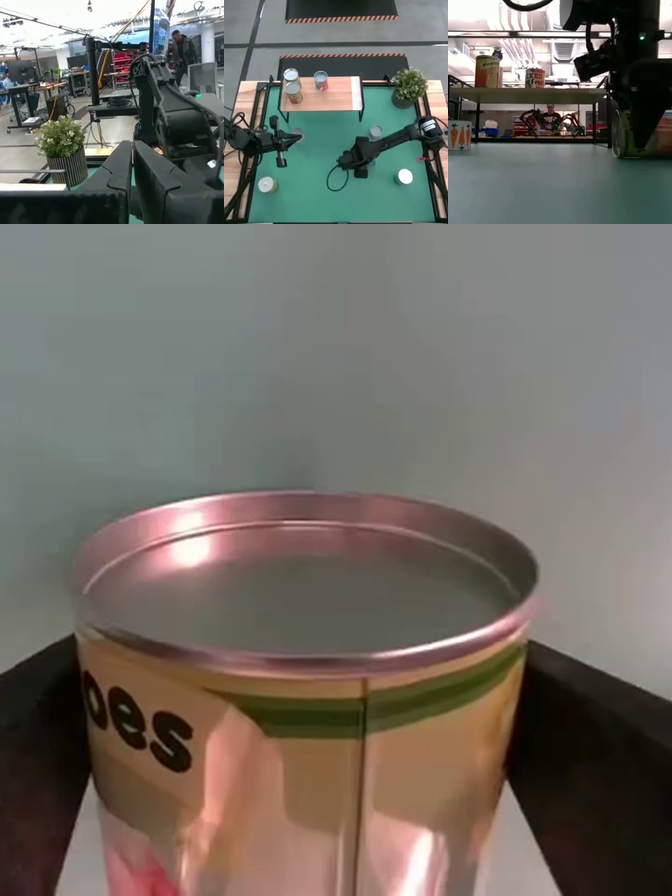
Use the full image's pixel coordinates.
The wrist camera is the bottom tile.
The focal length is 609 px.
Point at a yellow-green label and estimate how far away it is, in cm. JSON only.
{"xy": [299, 699], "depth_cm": 6.6}
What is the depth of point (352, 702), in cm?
6.6
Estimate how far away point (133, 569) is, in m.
0.105
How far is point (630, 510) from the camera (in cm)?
15.4
